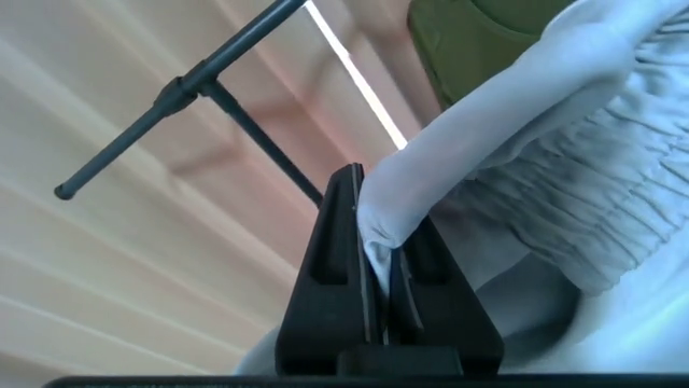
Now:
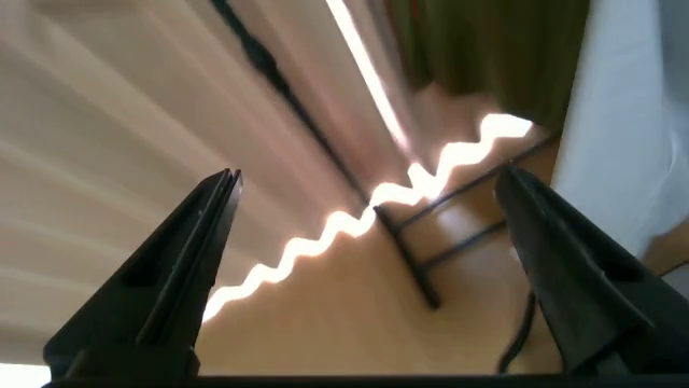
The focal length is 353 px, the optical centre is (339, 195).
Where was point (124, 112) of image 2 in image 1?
[227, 232]
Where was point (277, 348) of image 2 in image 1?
out of view
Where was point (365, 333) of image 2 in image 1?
out of view
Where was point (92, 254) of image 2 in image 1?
[189, 339]
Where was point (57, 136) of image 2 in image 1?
[177, 249]
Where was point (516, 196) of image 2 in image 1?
on the gripper
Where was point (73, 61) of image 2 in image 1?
[195, 200]
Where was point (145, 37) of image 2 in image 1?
[248, 179]
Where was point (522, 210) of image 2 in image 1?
on the gripper
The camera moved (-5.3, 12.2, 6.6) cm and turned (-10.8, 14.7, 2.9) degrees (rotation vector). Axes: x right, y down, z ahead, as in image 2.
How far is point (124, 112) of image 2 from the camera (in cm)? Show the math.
Match in image 1: (227, 232)
Lens distortion: small
Without the rotation = (227, 232) rotated by (10.8, -14.7, -2.9) degrees = (117, 174)
Disparity in y = 174 - 112 = 62 px
Pixels from centre = 174 - 195 = -21 px
Depth = (focal length * move down - pixels from centre * move ahead) / disparity = (353 * 12.2 - (-21) * 6.6) / 62 = (4306.6 - (-138.6)) / 62 = 4445.2 / 62 = 71.7 cm
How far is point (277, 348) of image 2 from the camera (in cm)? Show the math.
Match in image 1: out of view, so can't triangulate
Depth: about 126.4 cm
